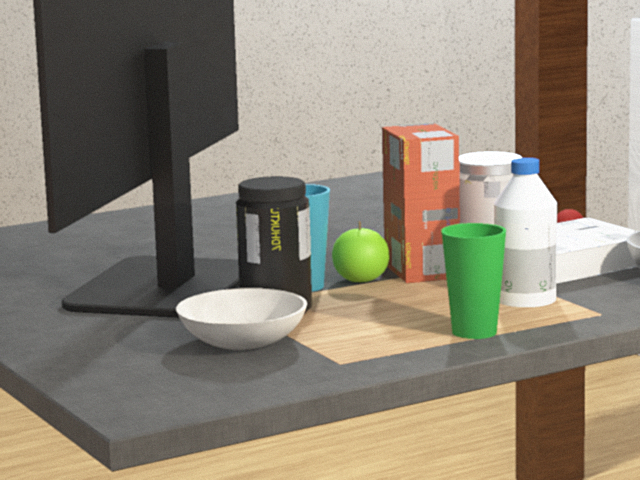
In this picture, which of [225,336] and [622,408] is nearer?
[225,336]

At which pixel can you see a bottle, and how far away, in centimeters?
[527, 237], 187.7 centimeters

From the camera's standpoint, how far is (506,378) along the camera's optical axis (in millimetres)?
1736

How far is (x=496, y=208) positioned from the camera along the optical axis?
1894 mm

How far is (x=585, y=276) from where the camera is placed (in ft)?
6.59

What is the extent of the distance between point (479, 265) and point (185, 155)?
1.312 feet

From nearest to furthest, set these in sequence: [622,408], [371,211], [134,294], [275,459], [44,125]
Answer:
[44,125]
[134,294]
[371,211]
[275,459]
[622,408]

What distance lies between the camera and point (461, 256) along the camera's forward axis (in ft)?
5.78

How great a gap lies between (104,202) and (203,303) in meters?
0.15

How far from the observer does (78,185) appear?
1.76 metres

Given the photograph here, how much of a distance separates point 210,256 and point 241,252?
288mm

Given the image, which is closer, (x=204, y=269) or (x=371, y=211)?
(x=204, y=269)

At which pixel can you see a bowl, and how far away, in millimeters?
(242, 311), 1849 millimeters

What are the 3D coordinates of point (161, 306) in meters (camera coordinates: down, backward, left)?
(0.072, -1.904, 0.172)

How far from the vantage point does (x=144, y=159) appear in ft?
6.34

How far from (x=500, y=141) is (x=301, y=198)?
2.77 m

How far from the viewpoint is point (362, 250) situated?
6.505ft

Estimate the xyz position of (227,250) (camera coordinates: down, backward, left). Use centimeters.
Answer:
(1.3, -218.2, 11.5)

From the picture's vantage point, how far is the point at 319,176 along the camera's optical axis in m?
4.67
